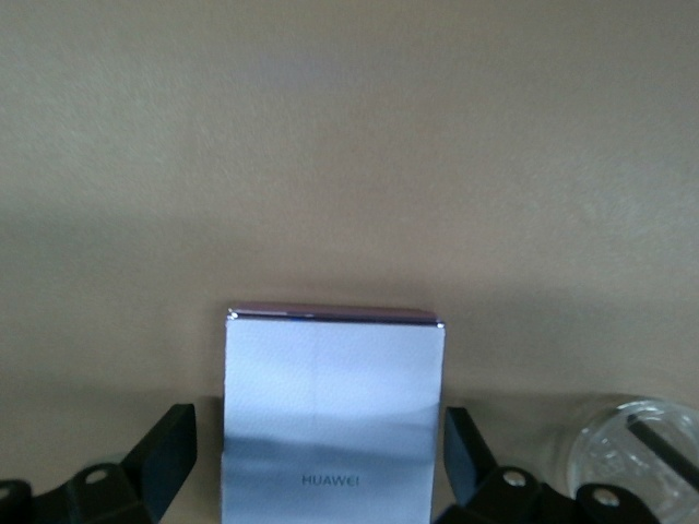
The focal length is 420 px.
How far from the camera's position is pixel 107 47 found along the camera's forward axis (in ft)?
0.474

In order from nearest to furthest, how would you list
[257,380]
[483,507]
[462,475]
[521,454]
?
[483,507] < [462,475] < [257,380] < [521,454]

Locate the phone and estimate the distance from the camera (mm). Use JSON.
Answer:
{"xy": [333, 405], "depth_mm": 148}

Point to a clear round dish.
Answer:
[628, 443]

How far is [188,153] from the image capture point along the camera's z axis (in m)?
0.149

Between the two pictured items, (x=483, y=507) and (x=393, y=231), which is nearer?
(x=483, y=507)

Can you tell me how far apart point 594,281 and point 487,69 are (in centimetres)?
8.9

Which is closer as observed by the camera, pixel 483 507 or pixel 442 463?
pixel 483 507

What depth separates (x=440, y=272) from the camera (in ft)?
0.518

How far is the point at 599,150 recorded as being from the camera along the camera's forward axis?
6.18 inches

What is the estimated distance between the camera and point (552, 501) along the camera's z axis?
4.02 inches

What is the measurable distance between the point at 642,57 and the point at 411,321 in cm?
13.0

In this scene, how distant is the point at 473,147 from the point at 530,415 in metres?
0.106

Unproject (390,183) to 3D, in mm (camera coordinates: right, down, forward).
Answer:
(14, -29, 154)

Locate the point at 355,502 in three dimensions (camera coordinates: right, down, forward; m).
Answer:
(0.001, 0.085, 0.149)

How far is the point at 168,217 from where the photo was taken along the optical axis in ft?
0.494

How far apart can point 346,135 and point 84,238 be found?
0.330 feet

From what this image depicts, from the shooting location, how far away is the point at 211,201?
151 mm

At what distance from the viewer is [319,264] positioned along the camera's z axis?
6.11 inches
